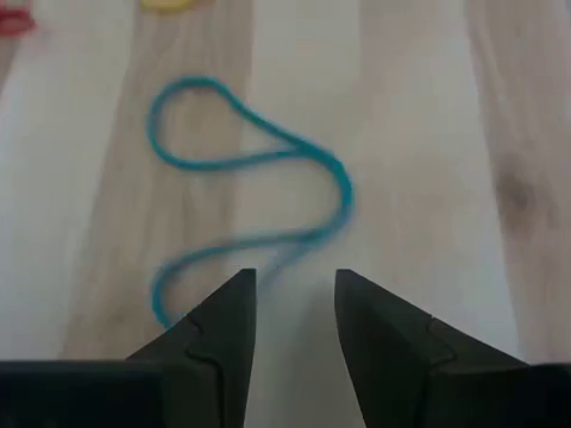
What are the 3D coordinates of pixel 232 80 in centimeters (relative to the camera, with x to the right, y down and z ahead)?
(-2.0, -4.9, 14.2)

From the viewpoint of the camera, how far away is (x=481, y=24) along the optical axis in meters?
0.160

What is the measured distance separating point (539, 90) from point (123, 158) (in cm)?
15.3

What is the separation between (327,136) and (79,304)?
9.6 cm

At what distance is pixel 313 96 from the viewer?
14.1 centimetres

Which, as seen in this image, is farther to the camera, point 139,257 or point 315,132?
point 315,132

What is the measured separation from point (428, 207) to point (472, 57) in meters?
0.068

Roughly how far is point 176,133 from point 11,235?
6.2 cm

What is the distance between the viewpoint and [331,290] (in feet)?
0.381

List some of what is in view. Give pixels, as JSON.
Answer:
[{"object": "teal band", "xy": [257, 158]}]

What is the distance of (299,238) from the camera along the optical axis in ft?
0.398

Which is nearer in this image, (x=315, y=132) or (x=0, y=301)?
(x=0, y=301)

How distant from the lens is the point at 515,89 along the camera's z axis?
14.9 centimetres

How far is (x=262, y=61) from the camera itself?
5.74 inches

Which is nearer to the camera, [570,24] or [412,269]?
[412,269]

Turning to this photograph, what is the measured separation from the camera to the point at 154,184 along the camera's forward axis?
124mm

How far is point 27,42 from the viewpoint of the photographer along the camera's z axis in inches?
5.58

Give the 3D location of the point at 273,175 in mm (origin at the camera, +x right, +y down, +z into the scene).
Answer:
(-4, -13, 129)
